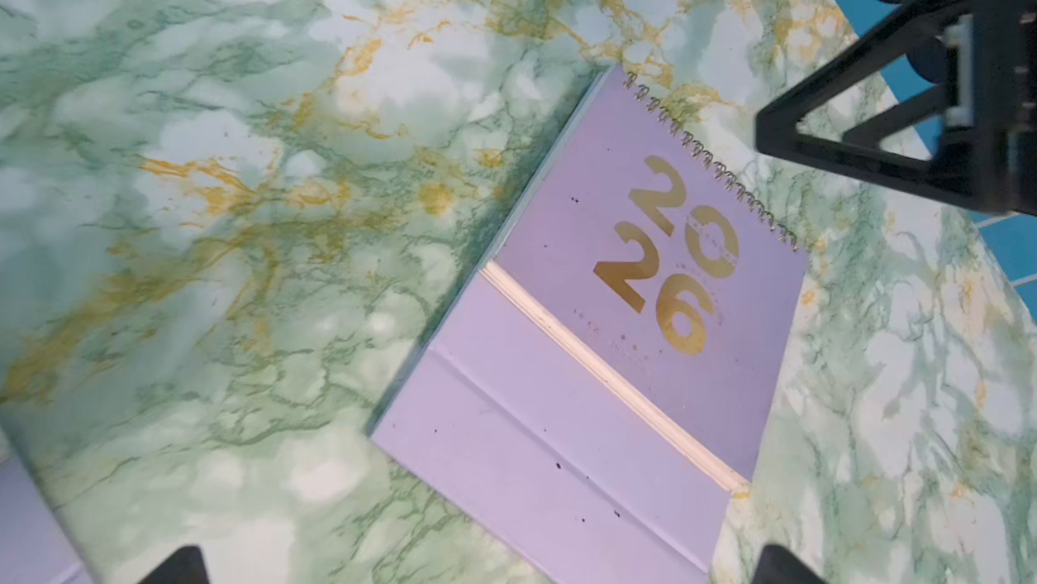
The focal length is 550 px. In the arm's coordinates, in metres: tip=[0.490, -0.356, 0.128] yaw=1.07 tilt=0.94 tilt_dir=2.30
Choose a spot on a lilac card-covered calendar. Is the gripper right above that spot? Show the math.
Lilac card-covered calendar: at (583, 396)
Spot straight below the gripper: (335, 542)
Error right in the image ≈ 0.101 m
Error up in the image ≈ 0.052 m
Image right, in the arm's axes = (cos(yaw), sin(yaw)) = (cos(1.07), sin(1.07)) = (0.480, 0.877)
Image up, in the arm's axes = (-sin(yaw), cos(yaw)) = (-0.877, 0.480)
Move = error right × image right + error up × image up = 0.101 × (0.480, 0.877) + 0.052 × (-0.877, 0.480) = (0.003, 0.114) m
Target = tip + move = (0.490, -0.356) + (0.003, 0.114) = (0.493, -0.242) m
Length of the move = √(0.003² + 0.114²) = 0.114 m
Lined up (within 0.02 m)? 0.114 ≥ 0.02, so no
